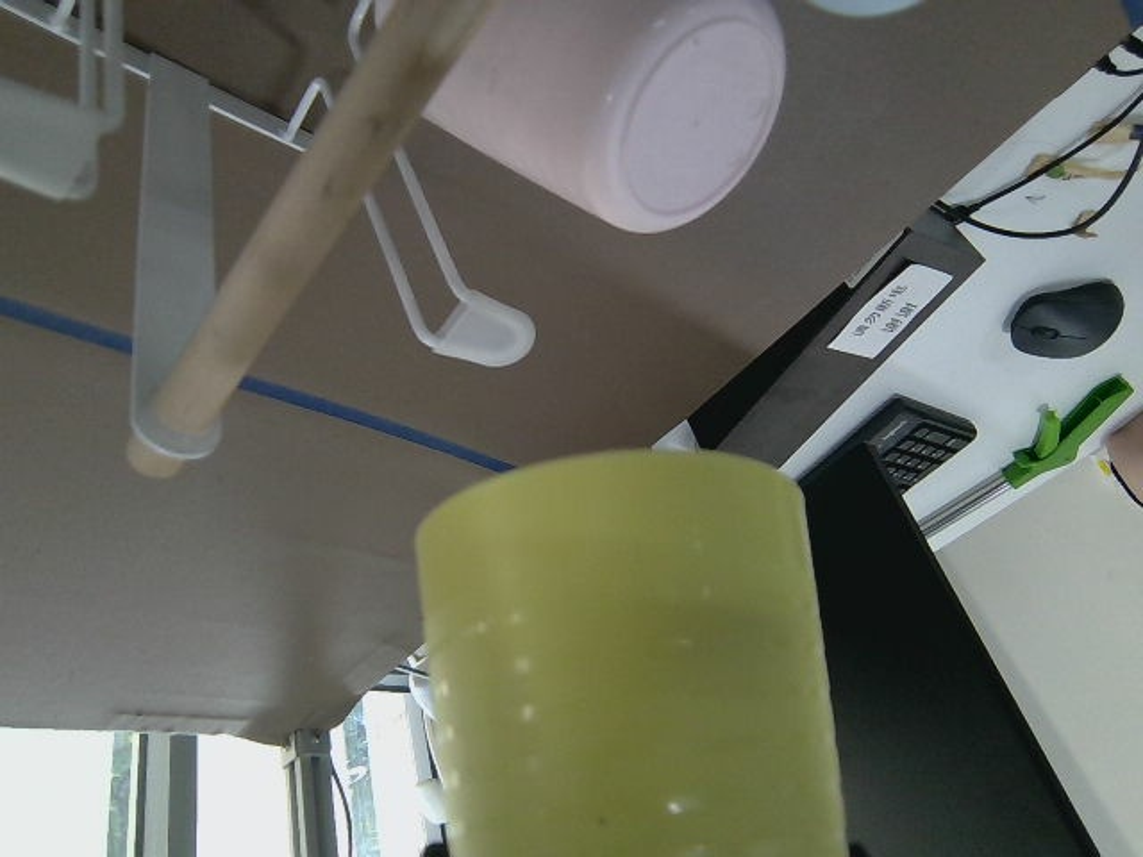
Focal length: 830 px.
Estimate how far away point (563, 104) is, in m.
0.17
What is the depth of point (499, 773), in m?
0.13
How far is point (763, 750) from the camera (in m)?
0.13
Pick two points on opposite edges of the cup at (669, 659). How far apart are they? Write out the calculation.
True size ≈ 7.1 cm
Opposite edges: (435, 683), (822, 644)
Apparent size = √((822 − 435)² + (683 − 644)²) = 389 px
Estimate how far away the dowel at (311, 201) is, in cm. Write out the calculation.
True size ≈ 1.3 cm
Opposite edges: (285, 184), (346, 224)
Apparent size = √((346 − 285)² + (224 − 184)²) = 73 px
Depth = focal length × true size ÷ apparent size = 830 × 1.3 ÷ 73 = 14.8 cm
